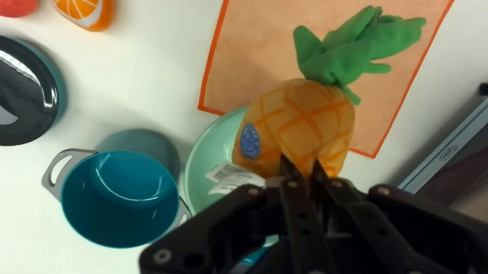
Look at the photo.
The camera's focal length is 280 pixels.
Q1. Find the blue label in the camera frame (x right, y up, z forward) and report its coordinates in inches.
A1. (0.1, -0.1, 6.8)

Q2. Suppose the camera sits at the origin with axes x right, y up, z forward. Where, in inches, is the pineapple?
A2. (1.2, 0.3, 6.1)

